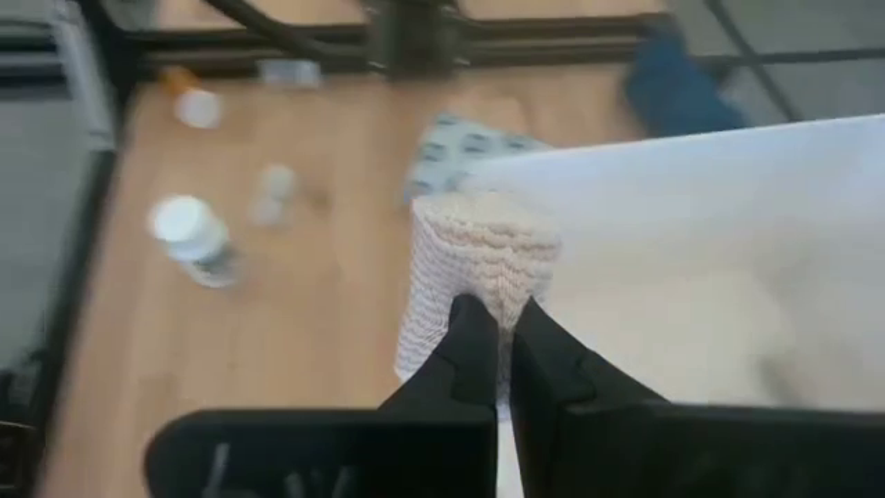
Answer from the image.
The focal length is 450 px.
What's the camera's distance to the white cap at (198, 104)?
About 19.5 inches.
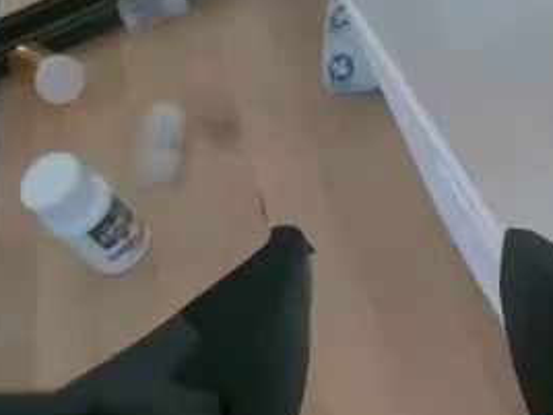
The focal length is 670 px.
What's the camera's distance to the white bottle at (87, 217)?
About 17.4 inches.
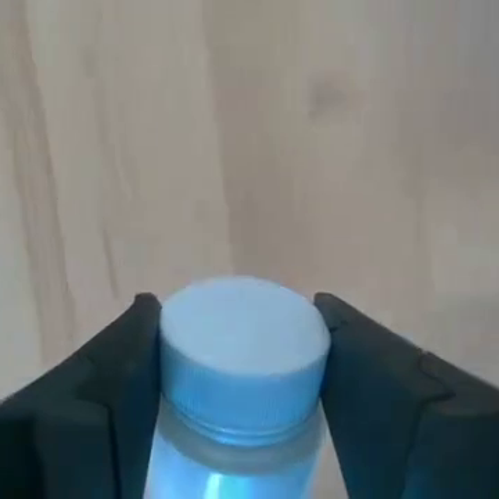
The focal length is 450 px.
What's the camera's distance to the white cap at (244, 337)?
About 3.3 inches.
